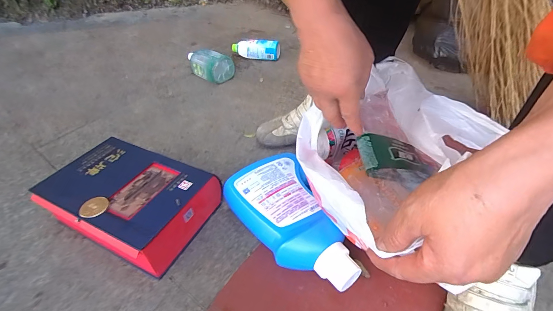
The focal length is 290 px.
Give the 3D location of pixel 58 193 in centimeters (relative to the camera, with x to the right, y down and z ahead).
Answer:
(-38.2, 6.7, 51.0)

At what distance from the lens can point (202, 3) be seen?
1.846 meters

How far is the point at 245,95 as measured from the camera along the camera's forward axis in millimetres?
953

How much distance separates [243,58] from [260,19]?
1.851 feet

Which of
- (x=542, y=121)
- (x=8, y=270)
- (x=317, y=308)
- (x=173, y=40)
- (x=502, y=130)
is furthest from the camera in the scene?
(x=173, y=40)

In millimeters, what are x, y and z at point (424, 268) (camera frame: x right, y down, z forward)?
(101, 77, 198)

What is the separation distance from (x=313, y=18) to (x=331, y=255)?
332 millimetres

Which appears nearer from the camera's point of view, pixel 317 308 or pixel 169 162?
pixel 317 308

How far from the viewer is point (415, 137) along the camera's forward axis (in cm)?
39.3

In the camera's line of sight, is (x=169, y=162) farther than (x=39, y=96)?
No

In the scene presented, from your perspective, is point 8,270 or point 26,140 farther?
point 26,140

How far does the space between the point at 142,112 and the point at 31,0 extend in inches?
69.74

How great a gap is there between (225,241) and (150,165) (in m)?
0.211

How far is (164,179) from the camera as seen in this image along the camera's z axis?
54.8cm

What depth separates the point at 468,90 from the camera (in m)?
0.952

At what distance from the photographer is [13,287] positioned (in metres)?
0.494

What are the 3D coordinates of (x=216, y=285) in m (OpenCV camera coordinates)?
(-0.101, 0.217, 0.484)

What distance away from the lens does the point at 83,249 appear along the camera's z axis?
54.6 cm

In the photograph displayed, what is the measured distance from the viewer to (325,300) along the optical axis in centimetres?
46.2

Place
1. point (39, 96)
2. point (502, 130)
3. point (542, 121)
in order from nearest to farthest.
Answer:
point (542, 121)
point (502, 130)
point (39, 96)

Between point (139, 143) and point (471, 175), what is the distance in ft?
2.540

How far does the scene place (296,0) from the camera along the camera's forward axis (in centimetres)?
29.5

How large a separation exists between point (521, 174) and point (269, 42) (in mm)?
1064
